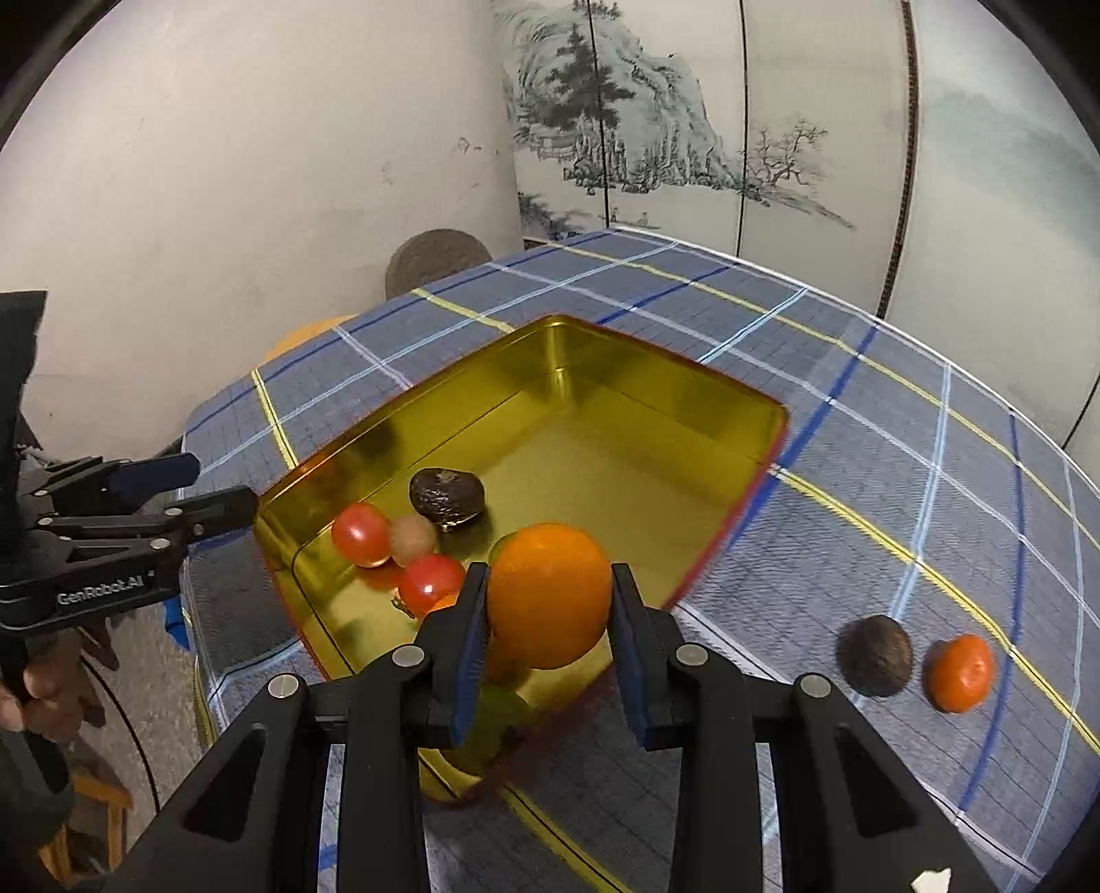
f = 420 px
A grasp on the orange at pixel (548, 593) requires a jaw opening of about 3.0 centimeters.
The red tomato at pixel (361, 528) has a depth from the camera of 19.0 centimeters.
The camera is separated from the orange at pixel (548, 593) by 9.6 centimeters.
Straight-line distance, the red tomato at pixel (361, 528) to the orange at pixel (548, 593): 13.1 centimeters.
